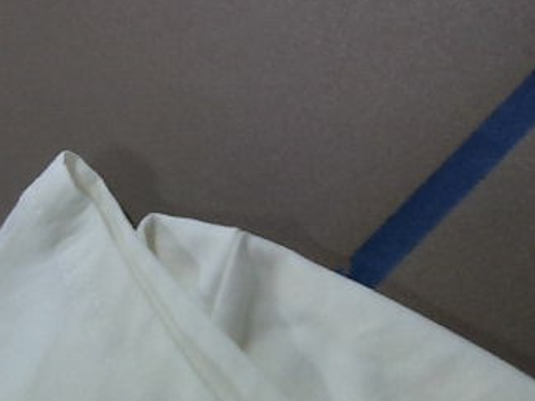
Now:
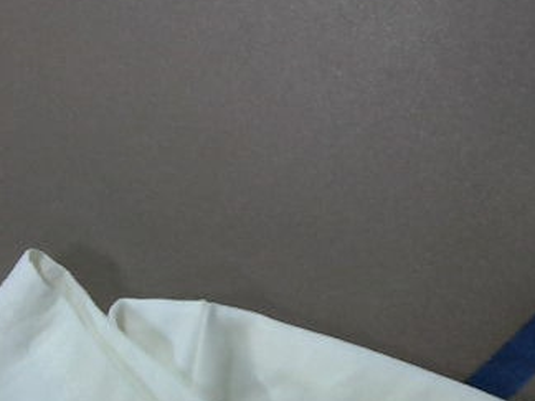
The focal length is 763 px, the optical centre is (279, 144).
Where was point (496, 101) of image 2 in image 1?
out of view
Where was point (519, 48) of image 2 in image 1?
out of view
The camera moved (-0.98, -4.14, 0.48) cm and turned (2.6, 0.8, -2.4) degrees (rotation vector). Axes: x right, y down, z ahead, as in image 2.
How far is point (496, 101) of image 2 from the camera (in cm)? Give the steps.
Same point in image 1: out of view, so can't triangulate
Depth by eye ≈ 20.9 cm
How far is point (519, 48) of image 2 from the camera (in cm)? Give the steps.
Same point in image 1: out of view, so can't triangulate
Depth by eye ≈ 21.1 cm
